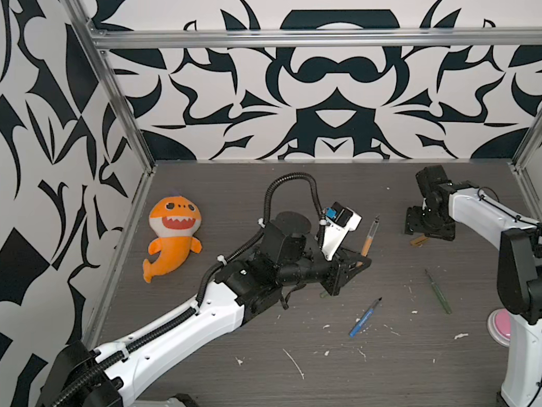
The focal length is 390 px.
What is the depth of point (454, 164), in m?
1.292
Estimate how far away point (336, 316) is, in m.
0.916
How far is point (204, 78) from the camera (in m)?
1.068
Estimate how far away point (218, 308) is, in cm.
51.7
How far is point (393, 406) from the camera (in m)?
0.796
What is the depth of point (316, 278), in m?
0.655
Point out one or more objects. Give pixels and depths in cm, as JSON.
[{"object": "blue pen", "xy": [365, 317], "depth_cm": 91.1}, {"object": "orange shark plush toy", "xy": [175, 220], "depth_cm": 98.8}]
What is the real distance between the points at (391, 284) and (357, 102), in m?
0.522
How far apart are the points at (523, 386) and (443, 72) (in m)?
0.789
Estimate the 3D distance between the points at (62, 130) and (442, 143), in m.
1.041
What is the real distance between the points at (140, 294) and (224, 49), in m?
0.648
